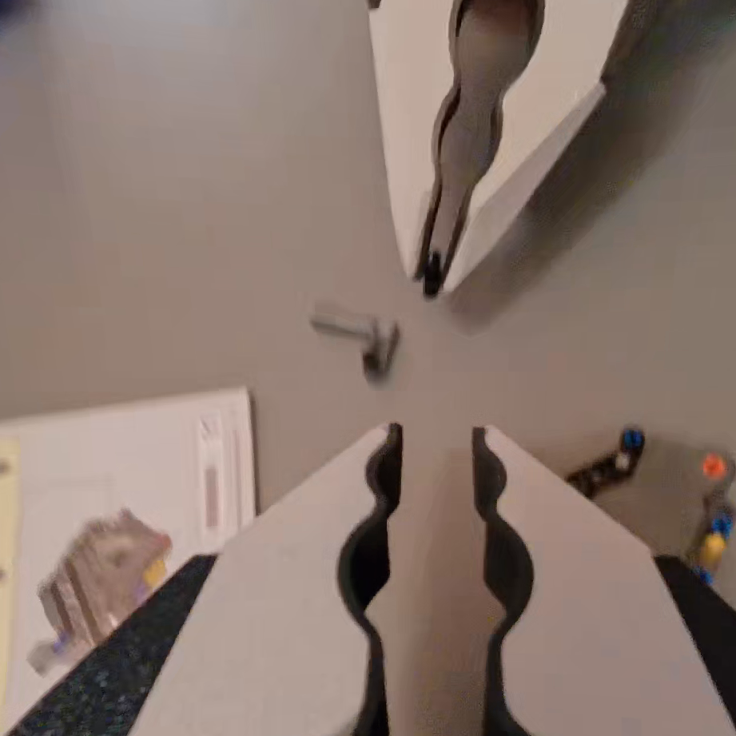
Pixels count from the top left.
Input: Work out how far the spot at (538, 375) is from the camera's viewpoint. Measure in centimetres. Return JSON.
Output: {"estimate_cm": 22.9}
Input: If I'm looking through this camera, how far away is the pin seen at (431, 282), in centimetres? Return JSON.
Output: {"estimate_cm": 21.5}
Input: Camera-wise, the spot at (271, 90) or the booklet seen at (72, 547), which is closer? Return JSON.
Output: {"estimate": "booklet seen at (72, 547)"}
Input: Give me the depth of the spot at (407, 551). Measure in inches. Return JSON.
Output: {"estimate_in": 8.2}
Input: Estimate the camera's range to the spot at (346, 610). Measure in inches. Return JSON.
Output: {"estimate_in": 3.2}
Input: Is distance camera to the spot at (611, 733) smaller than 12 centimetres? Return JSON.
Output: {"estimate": true}
